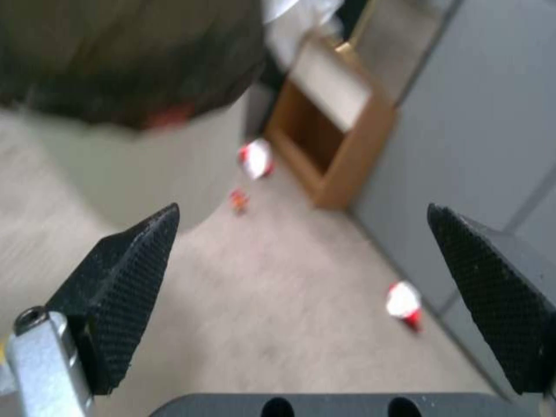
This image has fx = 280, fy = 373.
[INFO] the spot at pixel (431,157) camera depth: 1143mm
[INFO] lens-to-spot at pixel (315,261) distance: 749mm
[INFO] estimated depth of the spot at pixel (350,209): 1236mm
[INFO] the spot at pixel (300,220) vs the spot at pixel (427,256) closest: The spot at pixel (300,220)
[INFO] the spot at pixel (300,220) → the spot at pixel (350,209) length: 439mm
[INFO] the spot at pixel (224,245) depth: 567mm
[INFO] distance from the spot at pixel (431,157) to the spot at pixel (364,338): 757mm
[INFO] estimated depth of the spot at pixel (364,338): 647mm
